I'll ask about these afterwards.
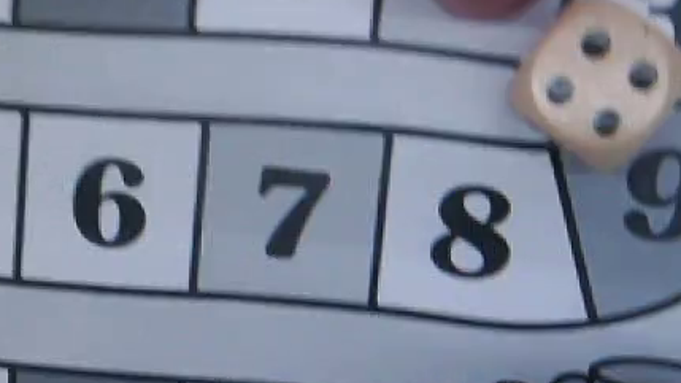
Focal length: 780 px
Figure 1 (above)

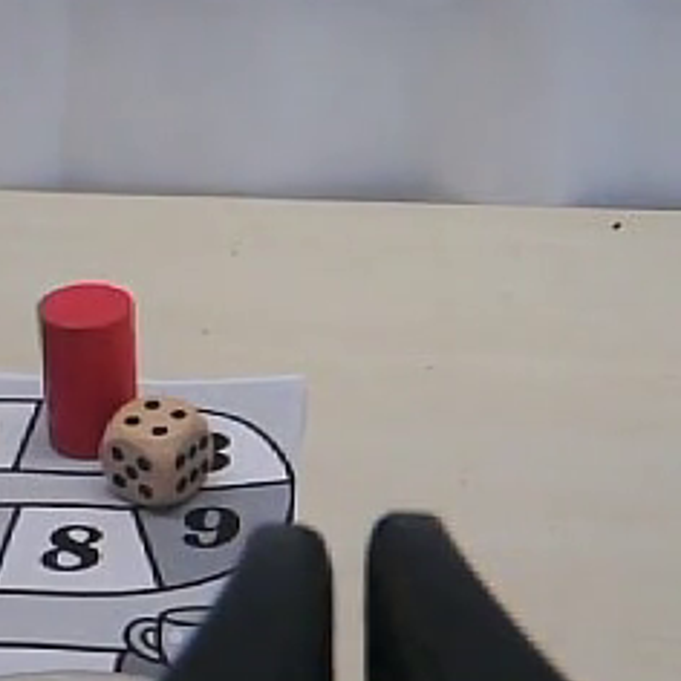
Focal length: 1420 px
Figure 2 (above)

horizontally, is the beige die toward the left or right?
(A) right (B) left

B

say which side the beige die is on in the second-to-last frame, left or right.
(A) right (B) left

A

